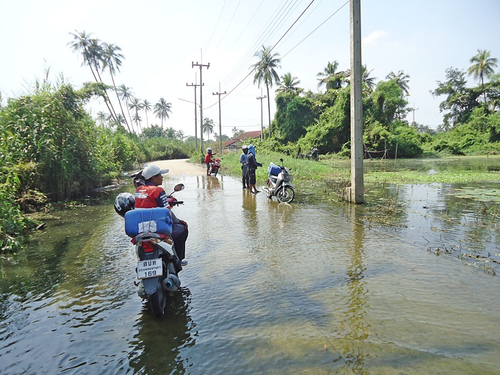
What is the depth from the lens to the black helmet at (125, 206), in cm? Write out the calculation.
Edge pixels: (124, 192), (123, 217)
Real size parallel to the image plane ~ 33.0 cm
Apparent size = sqrt((124 - 123)**2 + (217 - 192)**2) = 25 px
Focal length ~ 320 px
Depth = focal length * real size / apparent size = 320 * 33.0 / 25 = 422.4 cm
